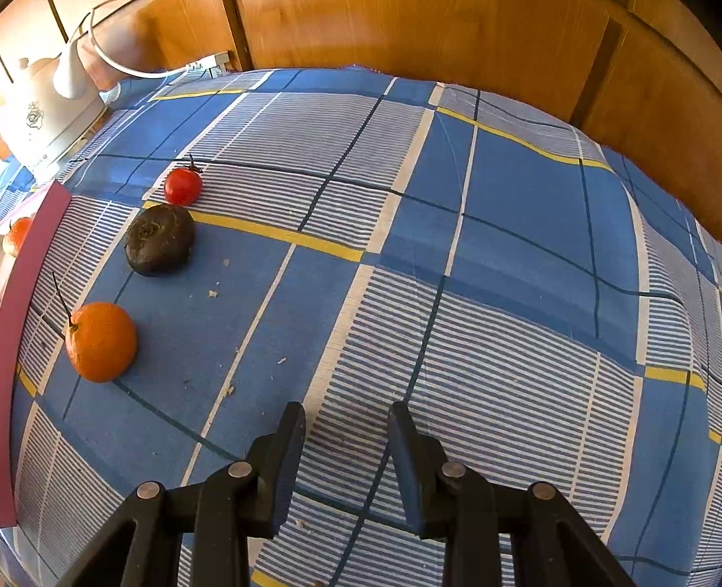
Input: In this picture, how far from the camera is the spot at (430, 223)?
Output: about 16.0cm
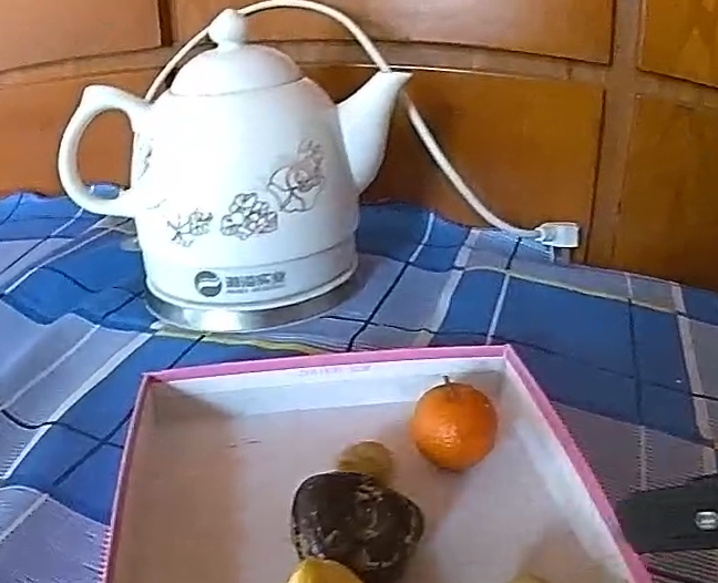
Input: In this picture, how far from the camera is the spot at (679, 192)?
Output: about 51.8cm
